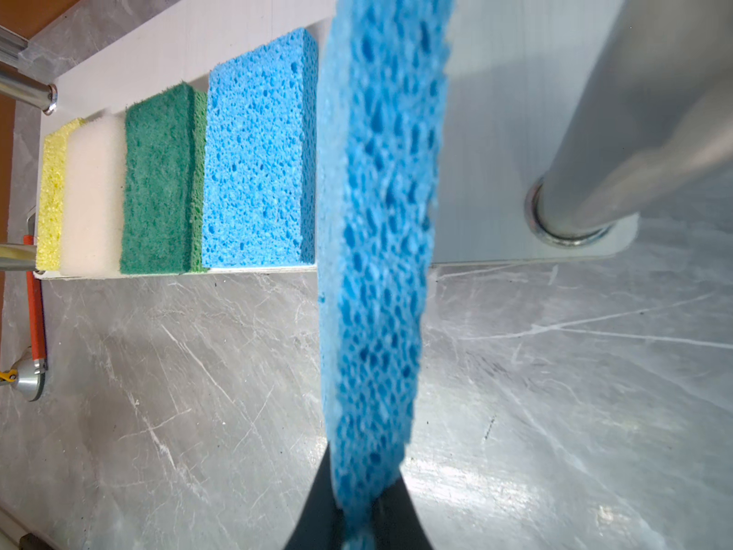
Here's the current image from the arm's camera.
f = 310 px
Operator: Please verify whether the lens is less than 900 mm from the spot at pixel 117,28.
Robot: Yep.
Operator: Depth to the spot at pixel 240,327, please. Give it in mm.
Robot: The depth is 285 mm.
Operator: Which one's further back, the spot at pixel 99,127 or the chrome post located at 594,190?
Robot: Probably the spot at pixel 99,127.
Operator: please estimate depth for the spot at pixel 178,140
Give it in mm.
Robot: It's 208 mm away.
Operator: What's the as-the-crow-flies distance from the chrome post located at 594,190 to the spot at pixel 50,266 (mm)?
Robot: About 405 mm.
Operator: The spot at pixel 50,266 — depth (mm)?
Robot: Roughly 278 mm.
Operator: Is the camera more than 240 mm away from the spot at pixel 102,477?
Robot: Yep.
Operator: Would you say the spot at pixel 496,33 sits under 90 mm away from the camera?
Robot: Nope.
